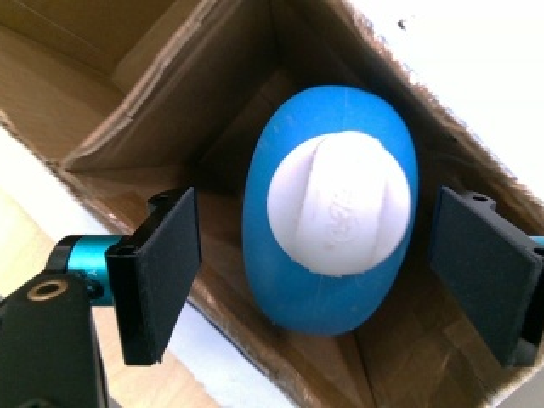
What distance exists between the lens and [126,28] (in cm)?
24.5

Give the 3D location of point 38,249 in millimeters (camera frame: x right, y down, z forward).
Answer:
(-193, 37, 310)

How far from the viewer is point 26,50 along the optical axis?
17.7cm

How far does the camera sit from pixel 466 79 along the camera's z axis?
25.8 centimetres

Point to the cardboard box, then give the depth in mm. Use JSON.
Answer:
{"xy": [179, 94], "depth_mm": 144}

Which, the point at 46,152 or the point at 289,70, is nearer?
the point at 46,152

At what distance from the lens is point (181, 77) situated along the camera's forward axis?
0.134m

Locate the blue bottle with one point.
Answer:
(330, 208)

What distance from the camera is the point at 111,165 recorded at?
0.142 metres

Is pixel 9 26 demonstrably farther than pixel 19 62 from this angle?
Yes

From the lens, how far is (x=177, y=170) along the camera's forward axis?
0.219 metres

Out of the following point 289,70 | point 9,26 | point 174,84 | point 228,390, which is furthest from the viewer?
point 228,390

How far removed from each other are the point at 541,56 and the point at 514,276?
25.6cm

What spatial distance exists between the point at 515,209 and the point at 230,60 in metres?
0.129

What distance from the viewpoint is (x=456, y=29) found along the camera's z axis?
10.06 inches

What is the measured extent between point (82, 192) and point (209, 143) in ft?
0.499

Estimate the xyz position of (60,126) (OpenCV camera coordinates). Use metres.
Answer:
(-0.080, -0.029, 0.141)

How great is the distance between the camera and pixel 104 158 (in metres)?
0.131

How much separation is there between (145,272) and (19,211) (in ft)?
0.972
